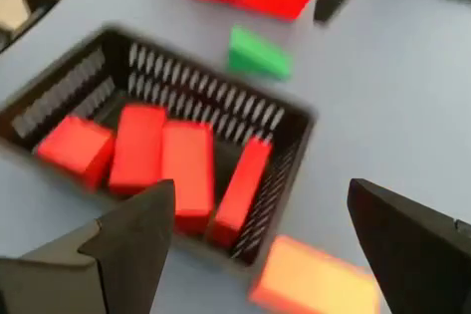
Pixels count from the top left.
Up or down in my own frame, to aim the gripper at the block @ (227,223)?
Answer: For pointing at the block @ (227,223), the required vertical shift in gripper coordinates is down.
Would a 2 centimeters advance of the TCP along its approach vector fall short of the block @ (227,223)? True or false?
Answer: True
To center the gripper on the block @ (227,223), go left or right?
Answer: The block @ (227,223) is positioned to the gripper's left.
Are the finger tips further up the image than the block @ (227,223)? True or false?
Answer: True.
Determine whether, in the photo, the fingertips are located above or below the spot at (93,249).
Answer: In the photo, the fingertips are above the spot at (93,249).
